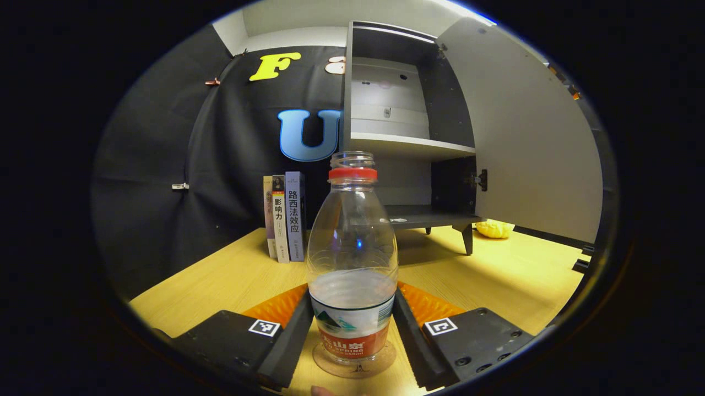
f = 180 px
| camera range gap the counter at x=231, y=280 over the bottle at x=352, y=264 (mm) | 193 |
| less depth (the cabinet at x=405, y=148 vs pixel x=326, y=273) | pixel x=326, y=273 |
| estimated depth of pixel x=281, y=220 (mm) | 407 |
